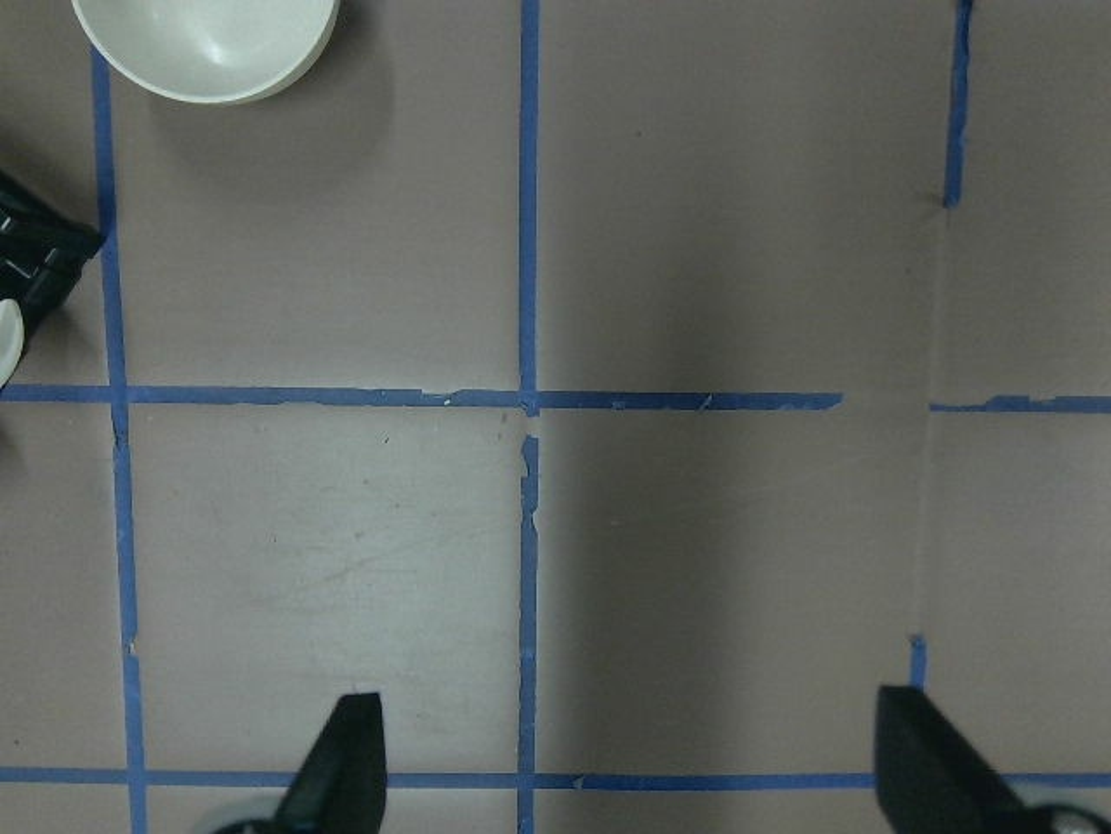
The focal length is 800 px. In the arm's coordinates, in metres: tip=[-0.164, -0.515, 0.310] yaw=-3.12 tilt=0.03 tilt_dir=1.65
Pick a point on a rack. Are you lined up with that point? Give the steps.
Rack: at (39, 247)
Where the gripper would land: (580, 441)
Error right in the image: about -0.305 m
Error up in the image: about 0.116 m
Image right, in the arm's axes = (cos(yaw), sin(yaw)) = (cos(-3.12), sin(-3.12)) = (-1.000, -0.022)
Image up, in the arm's axes = (-sin(yaw), cos(yaw)) = (0.022, -1.000)
Move = error right * image right + error up * image up = -0.305 * (-1.000, -0.022) + 0.116 * (0.022, -1.000) = (0.308, -0.109) m
Goal = tip + move = (-0.164, -0.515) + (0.308, -0.109) = (0.144, -0.624) m
Length of the move = sqrt(0.308^2 + (-0.109)^2) = 0.327 m
Lined up (within 0.02 m)? 0.327 >= 0.02, so no
